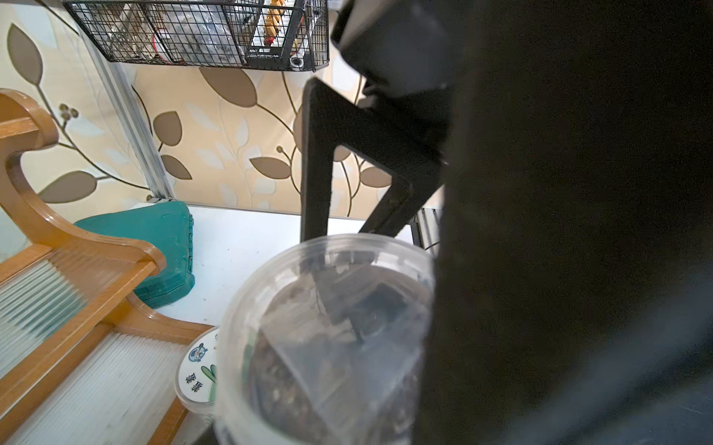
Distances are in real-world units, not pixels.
(1) Now find how far point (x=205, y=272) is from point (x=140, y=59).
Solution: about 361 millimetres
(2) Find the distance between point (x=218, y=185) and point (x=154, y=190).
Solution: about 173 millimetres
(3) Please tell me the depth of point (x=194, y=155) as seen from the camera.
Solution: about 667 millimetres
(4) Figure out the depth difference between point (x=218, y=185) and the closer point (x=140, y=59)
Solution: about 286 millimetres
(5) Which one is less deep in the scene, point (x=138, y=308) or point (x=205, y=272)?
Solution: point (x=138, y=308)
